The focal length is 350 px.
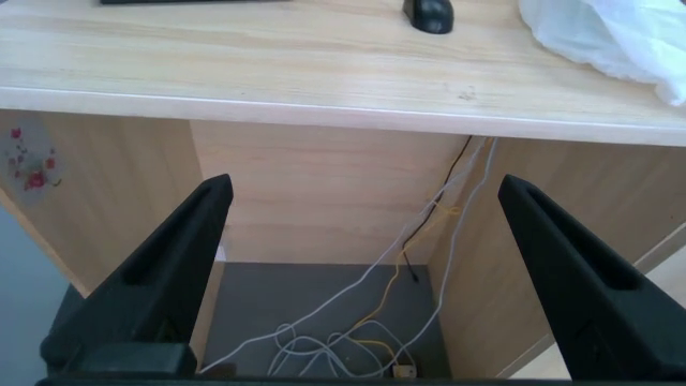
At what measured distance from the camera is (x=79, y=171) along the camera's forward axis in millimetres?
466

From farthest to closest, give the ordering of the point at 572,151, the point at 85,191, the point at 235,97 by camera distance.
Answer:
1. the point at 572,151
2. the point at 85,191
3. the point at 235,97

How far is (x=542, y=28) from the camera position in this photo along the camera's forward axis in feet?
1.339

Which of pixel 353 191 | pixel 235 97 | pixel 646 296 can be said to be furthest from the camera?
pixel 353 191

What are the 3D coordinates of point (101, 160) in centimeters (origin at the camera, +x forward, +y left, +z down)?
(51.0, 34.4, -5.6)

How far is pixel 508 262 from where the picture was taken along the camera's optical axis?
819 mm

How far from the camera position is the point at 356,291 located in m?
1.232

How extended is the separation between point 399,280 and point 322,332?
0.330m

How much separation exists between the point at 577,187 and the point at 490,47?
0.359m

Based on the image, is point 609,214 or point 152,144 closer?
point 609,214

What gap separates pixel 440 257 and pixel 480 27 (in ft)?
2.845

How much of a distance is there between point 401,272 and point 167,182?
2.790 ft

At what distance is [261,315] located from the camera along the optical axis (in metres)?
1.148

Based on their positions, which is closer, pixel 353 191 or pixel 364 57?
pixel 364 57

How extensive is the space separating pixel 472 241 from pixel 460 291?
6.46 inches

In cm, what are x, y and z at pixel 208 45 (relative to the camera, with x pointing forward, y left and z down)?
(34.0, 12.7, -14.8)

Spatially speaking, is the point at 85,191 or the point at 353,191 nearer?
the point at 85,191

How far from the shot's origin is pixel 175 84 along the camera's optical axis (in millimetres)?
283

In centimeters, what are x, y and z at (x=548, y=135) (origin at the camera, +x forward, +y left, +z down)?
(30.4, -17.8, -5.5)

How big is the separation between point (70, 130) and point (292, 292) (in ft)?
2.890

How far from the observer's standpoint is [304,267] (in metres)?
1.273

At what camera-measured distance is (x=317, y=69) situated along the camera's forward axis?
0.325m

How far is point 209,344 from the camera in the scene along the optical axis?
107.7 cm
